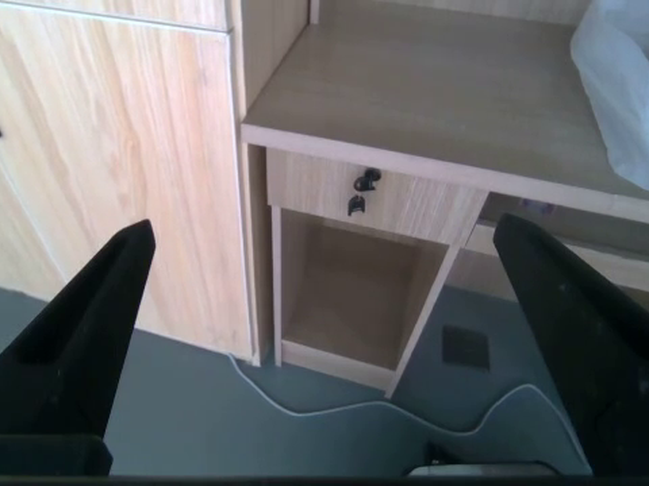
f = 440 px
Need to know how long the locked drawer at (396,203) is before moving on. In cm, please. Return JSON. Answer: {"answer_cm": 28.8}
